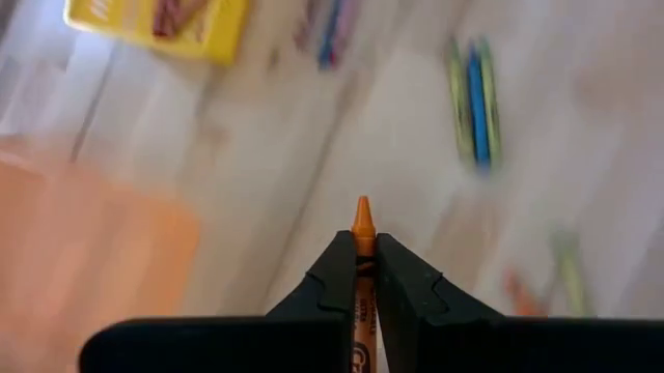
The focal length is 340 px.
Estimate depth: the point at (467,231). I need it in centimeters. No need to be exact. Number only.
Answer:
25
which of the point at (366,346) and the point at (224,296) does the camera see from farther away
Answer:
point at (224,296)
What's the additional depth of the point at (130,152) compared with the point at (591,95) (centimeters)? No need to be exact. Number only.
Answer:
6
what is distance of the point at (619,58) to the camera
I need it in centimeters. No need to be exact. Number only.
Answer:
23
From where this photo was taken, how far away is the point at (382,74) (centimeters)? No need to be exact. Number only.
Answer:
26
